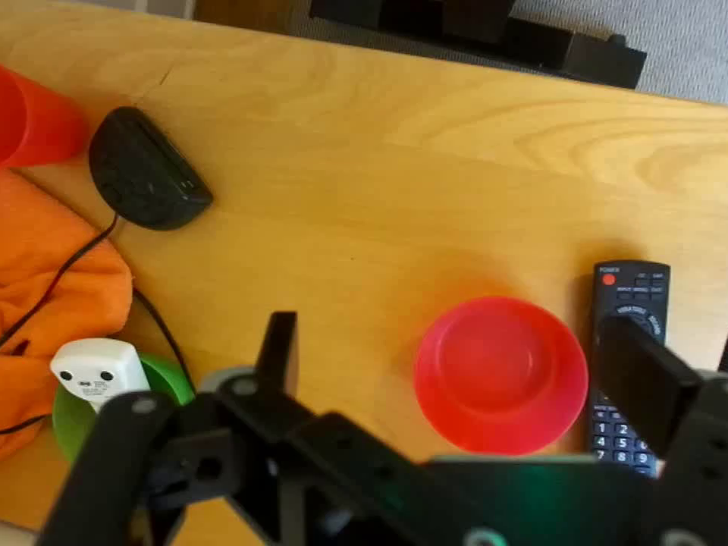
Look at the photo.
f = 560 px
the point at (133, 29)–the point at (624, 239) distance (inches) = 16.7
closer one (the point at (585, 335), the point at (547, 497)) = point at (547, 497)
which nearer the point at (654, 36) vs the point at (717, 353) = point at (717, 353)
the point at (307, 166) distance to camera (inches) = 17.6
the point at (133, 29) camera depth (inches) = 17.7
